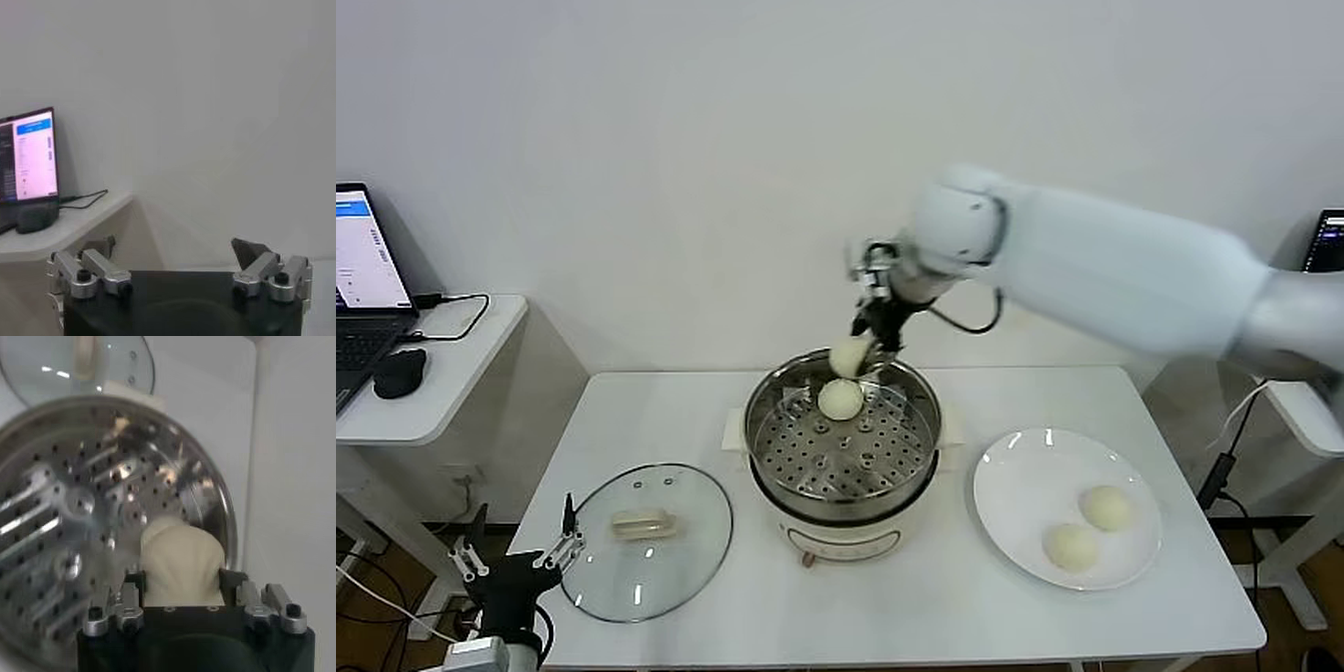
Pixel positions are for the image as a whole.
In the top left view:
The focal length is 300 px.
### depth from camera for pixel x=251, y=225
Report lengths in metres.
0.695 m

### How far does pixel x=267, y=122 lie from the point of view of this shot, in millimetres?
655 mm

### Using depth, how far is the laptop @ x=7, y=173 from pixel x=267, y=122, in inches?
27.2 in

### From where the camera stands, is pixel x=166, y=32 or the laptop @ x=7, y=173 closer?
pixel x=166, y=32

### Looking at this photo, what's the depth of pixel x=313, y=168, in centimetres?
64.0 cm

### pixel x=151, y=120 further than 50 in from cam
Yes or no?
no

